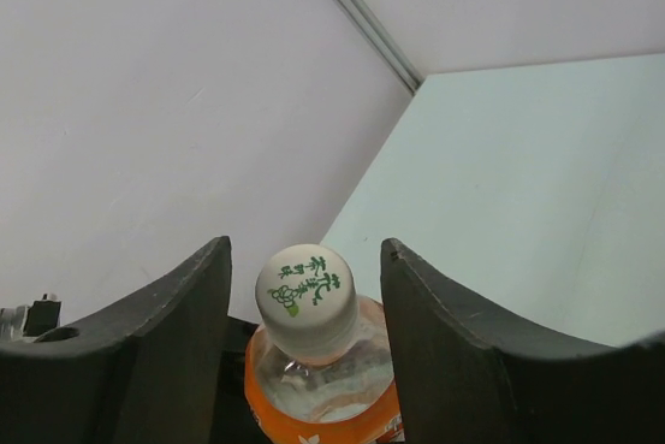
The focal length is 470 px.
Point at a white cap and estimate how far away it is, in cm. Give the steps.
Position in the image: (304, 289)
Endpoints: (296, 245), (317, 357)
Size in pixels = sqrt((317 - 296)**2 + (357 - 245)**2) = 114 px
Physical size ~ 3.2 cm
Distance from the camera = focal length * physical size / size in pixels = 470 * 3.2 / 114 = 13.2 cm
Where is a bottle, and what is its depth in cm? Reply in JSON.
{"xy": [320, 391], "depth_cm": 16.0}
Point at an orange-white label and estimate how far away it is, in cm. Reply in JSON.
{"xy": [379, 424], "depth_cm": 16.9}
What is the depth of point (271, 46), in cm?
82.5
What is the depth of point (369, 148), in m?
0.973
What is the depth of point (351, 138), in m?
0.945
